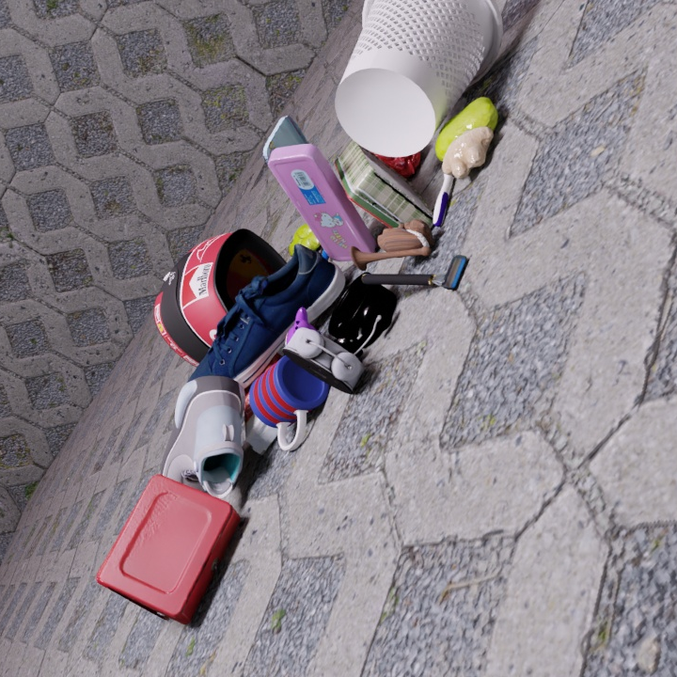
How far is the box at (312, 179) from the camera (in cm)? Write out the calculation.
Endpoints: (279, 118), (370, 252)
True size ~ 22.2 cm
Size in pixels = sqrt((370 - 279)**2 + (252 - 118)**2) = 162 px
Focal length ~ 860 px
Depth = focal length * true size / size in pixels = 860 * 22.2 / 162 = 117.9 cm
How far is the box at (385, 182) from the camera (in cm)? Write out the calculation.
Endpoints: (339, 153), (431, 224)
True size ~ 15.2 cm
Size in pixels = sqrt((431 - 339)**2 + (224 - 153)**2) = 116 px
Depth = focal length * true size / size in pixels = 860 * 15.2 / 116 = 112.7 cm
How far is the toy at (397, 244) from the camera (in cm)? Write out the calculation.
Endpoints: (350, 252), (432, 235)
True size ~ 9.9 cm
Size in pixels = sqrt((432 - 350)**2 + (252 - 235)**2) = 84 px
Depth = focal length * true size / size in pixels = 860 * 9.9 / 84 = 101.4 cm
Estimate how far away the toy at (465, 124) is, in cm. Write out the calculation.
Endpoints: (484, 96), (455, 177)
True size ~ 10.4 cm
Size in pixels = sqrt((484 - 455)**2 + (177 - 96)**2) = 86 px
Depth = focal length * true size / size in pixels = 860 * 10.4 / 86 = 104.0 cm
